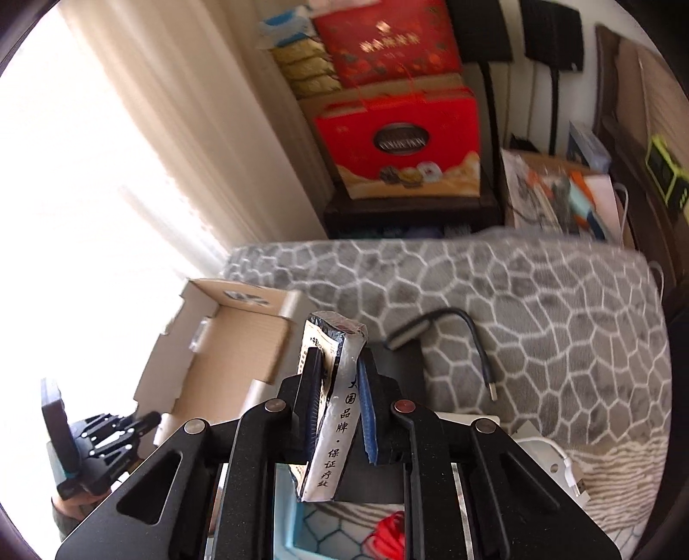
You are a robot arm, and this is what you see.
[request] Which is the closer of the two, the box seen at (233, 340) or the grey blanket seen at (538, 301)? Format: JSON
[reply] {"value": "grey blanket"}
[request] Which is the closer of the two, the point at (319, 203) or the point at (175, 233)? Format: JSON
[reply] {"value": "point at (175, 233)"}
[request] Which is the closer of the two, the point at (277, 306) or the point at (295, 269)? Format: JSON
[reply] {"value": "point at (277, 306)"}
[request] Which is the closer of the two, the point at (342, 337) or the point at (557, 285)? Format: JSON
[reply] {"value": "point at (342, 337)"}
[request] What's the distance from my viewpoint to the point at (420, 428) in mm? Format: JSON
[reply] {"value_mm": 63}
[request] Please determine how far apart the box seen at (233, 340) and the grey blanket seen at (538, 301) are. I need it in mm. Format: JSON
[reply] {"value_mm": 332}
